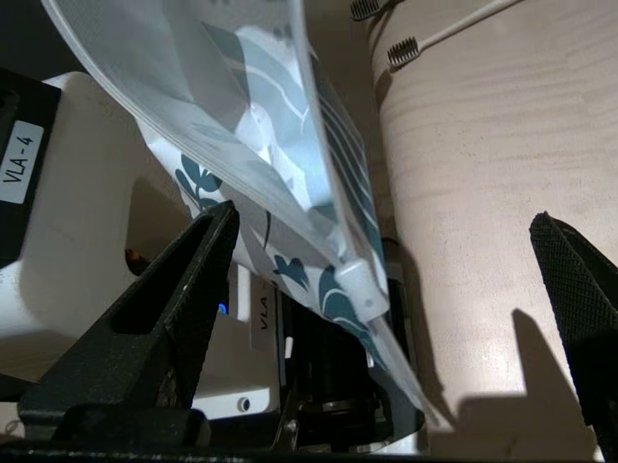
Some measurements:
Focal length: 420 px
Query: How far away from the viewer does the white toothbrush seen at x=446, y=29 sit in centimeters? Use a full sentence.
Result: In this image, the depth of the white toothbrush seen at x=446, y=29 is roughly 30.7 cm.
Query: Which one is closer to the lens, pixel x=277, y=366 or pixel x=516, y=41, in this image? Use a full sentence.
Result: Of pixel x=516, y=41 and pixel x=277, y=366, the one nearer the lens is pixel x=516, y=41.
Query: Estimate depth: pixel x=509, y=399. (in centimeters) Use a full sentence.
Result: The image puts pixel x=509, y=399 at a depth of 20.5 cm.
